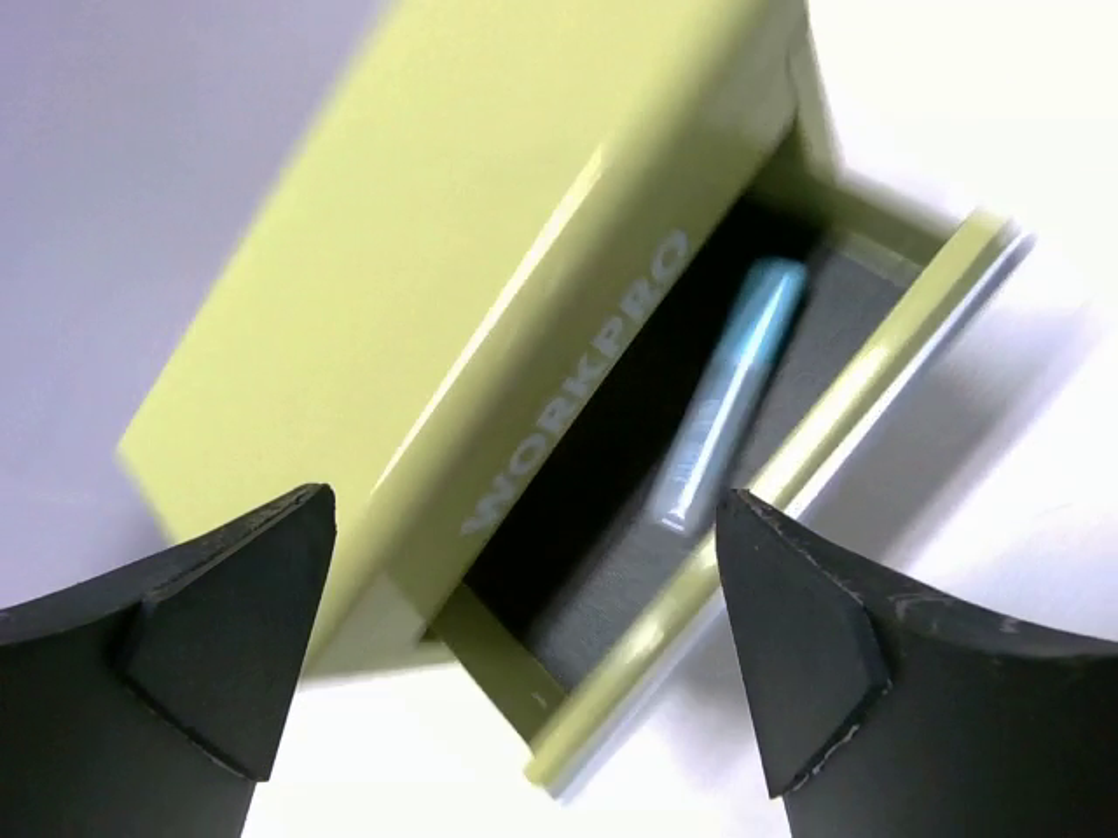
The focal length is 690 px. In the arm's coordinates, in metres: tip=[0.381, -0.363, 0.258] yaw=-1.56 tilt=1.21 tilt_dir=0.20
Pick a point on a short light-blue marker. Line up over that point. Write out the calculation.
Short light-blue marker: at (731, 393)
Where the gripper would land: (745, 574)
Offset right in the image ~ 0.019 m, after correcting for the viewing angle (in raw pixels, the point is left of the landing spot)
Offset up in the image ~ 0.065 m
Image right, in the arm's axes = (cos(yaw), sin(yaw)) = (cos(-1.56), sin(-1.56)) = (0.011, -1.000)
Image up, in the arm's axes = (-sin(yaw), cos(yaw)) = (1.000, 0.011)
Move = offset right * image right + offset up * image up = 0.019 * (0.011, -1.000) + 0.065 * (1.000, 0.011) = (0.065, -0.018) m
Goal = tip + move = (0.381, -0.363) + (0.065, -0.018) = (0.446, -0.381) m
Distance to move = sqrt(0.065**2 + (-0.018)**2) = 0.067 m
Lined up before the move (within 0.02 m)? 0.067 >= 0.02, so no
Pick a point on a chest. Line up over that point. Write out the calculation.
Chest: at (437, 262)
Where the gripper would land: (745, 574)
Offset right in the image ~ -0.051 m
Offset up in the image ~ 0.089 m
Image right, in the arm's axes = (cos(yaw), sin(yaw)) = (cos(-1.56), sin(-1.56)) = (0.011, -1.000)
Image up, in the arm's axes = (-sin(yaw), cos(yaw)) = (1.000, 0.011)
Move = offset right * image right + offset up * image up = -0.051 * (0.011, -1.000) + 0.089 * (1.000, 0.011) = (0.088, 0.052) m
Goal = tip + move = (0.381, -0.363) + (0.088, 0.052) = (0.469, -0.311) m
Distance to move = sqrt(0.088**2 + 0.052**2) = 0.102 m
Lined up before the move (within 0.02 m)? 0.102 >= 0.02, so no
